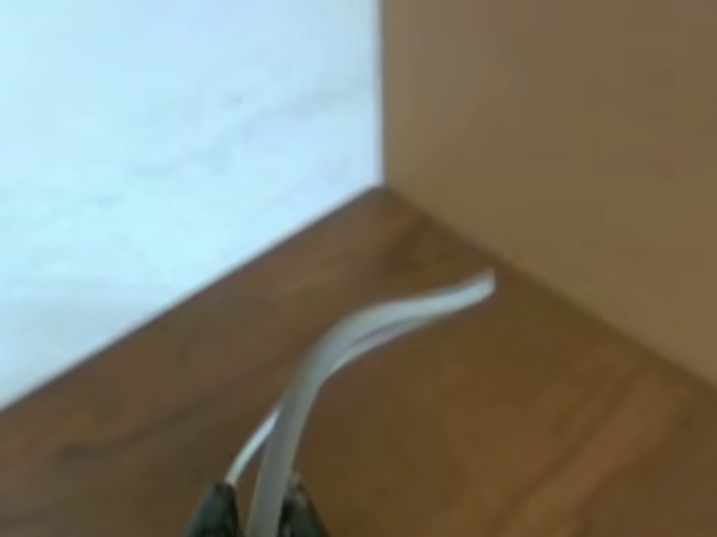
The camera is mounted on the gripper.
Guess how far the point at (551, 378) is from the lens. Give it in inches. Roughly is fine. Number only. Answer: 22
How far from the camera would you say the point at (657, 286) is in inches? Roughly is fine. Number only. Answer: 22
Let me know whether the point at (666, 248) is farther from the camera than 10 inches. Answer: Yes
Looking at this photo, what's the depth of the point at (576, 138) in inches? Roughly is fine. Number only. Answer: 21
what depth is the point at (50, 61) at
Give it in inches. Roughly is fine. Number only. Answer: 17
